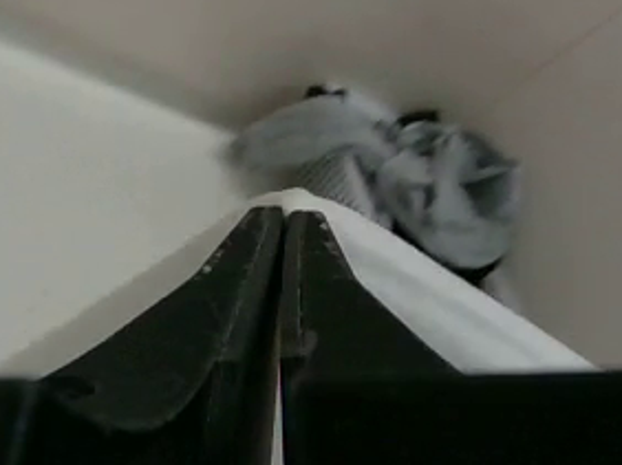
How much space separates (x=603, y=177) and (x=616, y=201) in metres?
0.034

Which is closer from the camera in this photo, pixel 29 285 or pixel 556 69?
pixel 29 285

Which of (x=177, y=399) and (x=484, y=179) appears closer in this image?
(x=177, y=399)

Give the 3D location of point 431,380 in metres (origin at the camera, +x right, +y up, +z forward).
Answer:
(0.005, -0.006, 0.034)

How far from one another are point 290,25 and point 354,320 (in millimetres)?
820

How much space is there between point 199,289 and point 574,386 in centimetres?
7.5

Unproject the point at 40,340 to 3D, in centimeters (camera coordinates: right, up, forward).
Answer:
(-17.8, -7.0, 57.8)

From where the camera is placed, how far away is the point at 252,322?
0.314 ft

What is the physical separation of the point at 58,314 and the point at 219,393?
57.5 centimetres

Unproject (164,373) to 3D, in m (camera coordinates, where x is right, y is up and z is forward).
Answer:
(-0.013, -0.013, 0.080)

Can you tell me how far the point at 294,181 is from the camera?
0.947m

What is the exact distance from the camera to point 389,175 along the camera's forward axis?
2.957ft

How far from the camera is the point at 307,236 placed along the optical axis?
12.6 cm

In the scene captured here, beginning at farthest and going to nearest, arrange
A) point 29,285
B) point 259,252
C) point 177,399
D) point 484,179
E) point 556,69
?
point 556,69 > point 484,179 > point 29,285 > point 259,252 > point 177,399

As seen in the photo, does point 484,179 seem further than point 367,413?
Yes

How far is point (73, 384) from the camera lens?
76 mm

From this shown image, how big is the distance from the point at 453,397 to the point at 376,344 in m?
0.054

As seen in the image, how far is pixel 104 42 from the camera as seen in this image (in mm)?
826

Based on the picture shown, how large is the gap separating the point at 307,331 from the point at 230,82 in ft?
2.846

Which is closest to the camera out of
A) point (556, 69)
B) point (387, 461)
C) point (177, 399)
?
point (387, 461)

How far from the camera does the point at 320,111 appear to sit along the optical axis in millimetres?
875

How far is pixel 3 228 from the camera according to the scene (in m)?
0.622

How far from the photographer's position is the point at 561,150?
3.352 feet
